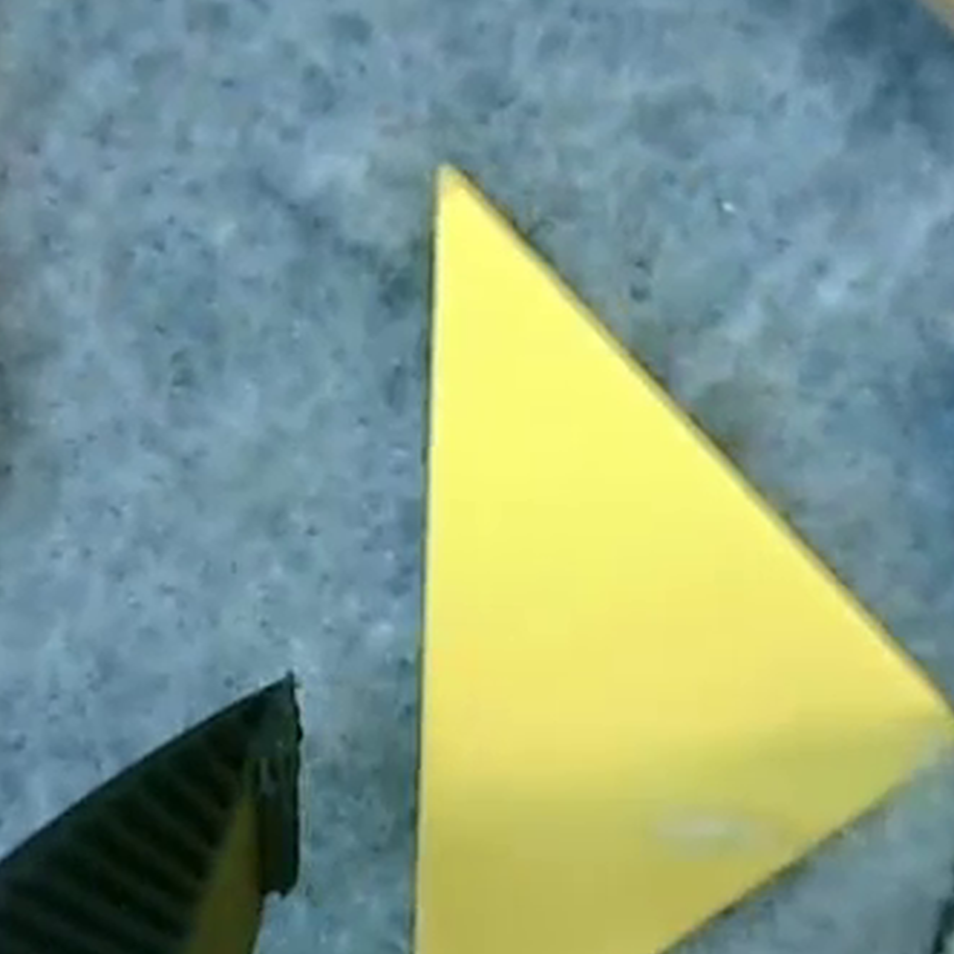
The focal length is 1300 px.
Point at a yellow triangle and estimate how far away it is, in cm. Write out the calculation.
Position in the image: (667, 707)
Endpoints: (426, 639), (899, 653)
Size in pixels = √((899 − 426)² + (653 − 639)²) = 473 px
Physical size ≈ 4.2 cm
Distance = focal length × physical size ÷ size in pixels = 1300 × 4.2 ÷ 473 = 11.5 cm
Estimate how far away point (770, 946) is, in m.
0.14
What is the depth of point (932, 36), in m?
0.10
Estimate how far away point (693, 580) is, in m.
0.11
